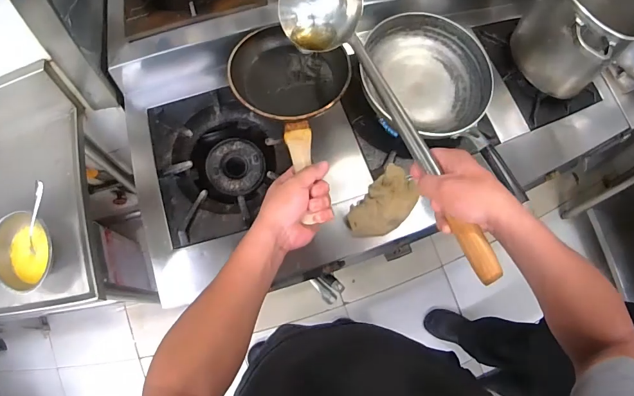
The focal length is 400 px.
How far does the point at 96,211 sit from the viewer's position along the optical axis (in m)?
1.14

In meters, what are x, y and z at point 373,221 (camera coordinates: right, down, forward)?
(0.100, 0.043, 0.703)

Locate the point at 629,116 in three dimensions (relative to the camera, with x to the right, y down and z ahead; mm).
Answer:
(899, -182, 862)

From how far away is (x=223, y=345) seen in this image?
404 millimetres

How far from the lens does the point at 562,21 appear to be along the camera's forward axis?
642 millimetres

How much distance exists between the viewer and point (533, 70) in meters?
0.82

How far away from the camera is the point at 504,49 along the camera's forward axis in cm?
90.2

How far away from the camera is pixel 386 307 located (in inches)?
57.11

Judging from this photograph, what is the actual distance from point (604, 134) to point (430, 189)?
0.89m

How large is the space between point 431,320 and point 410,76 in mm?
991

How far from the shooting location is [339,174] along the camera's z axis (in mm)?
794

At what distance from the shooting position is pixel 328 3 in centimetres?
59.9

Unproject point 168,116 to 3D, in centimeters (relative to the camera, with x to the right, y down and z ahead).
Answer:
(-31.6, -16.3, 78.6)

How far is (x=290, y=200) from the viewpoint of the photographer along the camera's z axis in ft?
1.69

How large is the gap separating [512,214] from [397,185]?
0.35m
